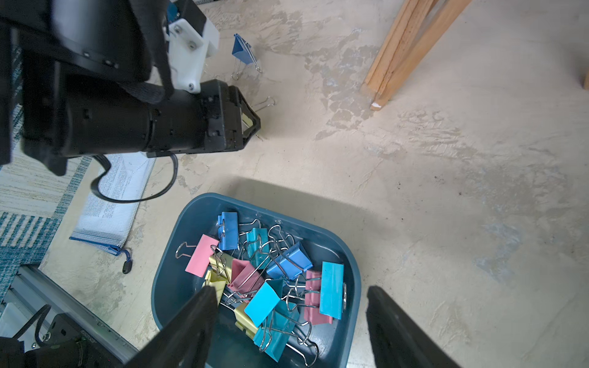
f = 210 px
Q: If every pixel's y were replaced by height minus y, which side would the wooden easel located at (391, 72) land on, right or left?
[a] left
[b] right
A: b
Q: If the camera panned left, would the wooden easel's distance from the centre of the view grow?
[a] no
[b] yes
A: b
Q: Reading the picture downward from its upper edge, which comes last, the wooden easel or the teal binder clip located at (332, 271)?
[a] the teal binder clip
[b] the wooden easel
A: a
Q: Treating the image as a 2D array with row 0 at the bottom, is the wooden easel in a lower-numbered row than the teal binder clip located at (332, 271)?
[a] yes
[b] no
A: b
